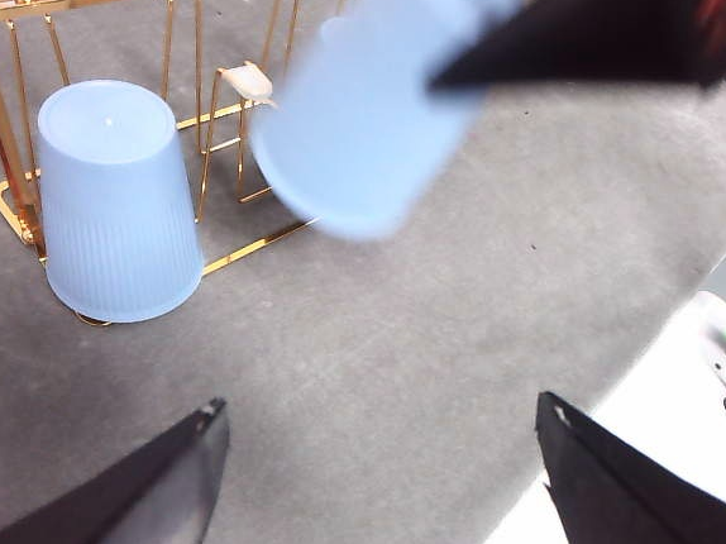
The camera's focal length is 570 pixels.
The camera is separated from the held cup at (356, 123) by 8.1in.
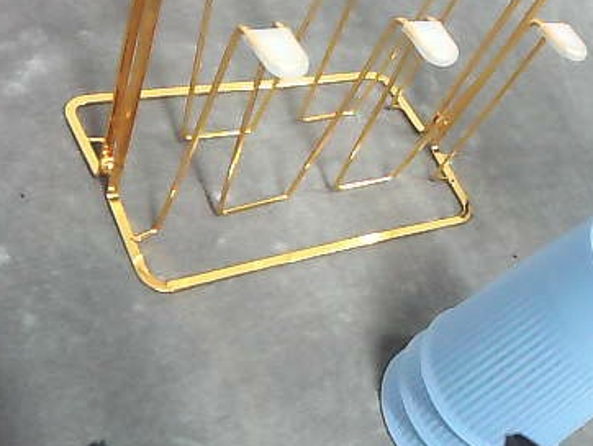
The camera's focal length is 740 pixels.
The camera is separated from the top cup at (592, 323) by 11.1in.
